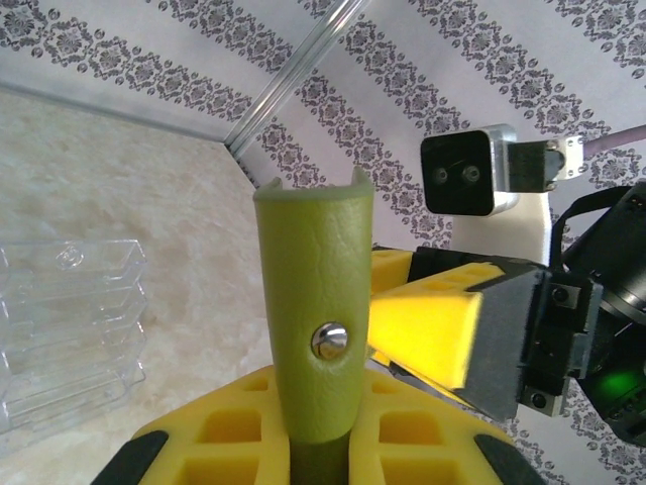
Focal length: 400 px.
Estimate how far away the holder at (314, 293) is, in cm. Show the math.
Actual size: about 1.5 cm
Opposite edges: (270, 335), (367, 324)
Size in the image = sqrt((367 - 270)^2 + (335 - 324)^2) = 98 px
Distance = focal length * actual size / size in the image = 400 * 1.5 / 98 = 6.1 cm
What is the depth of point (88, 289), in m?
0.383
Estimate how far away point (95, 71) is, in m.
0.574
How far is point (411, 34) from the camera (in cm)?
71.9
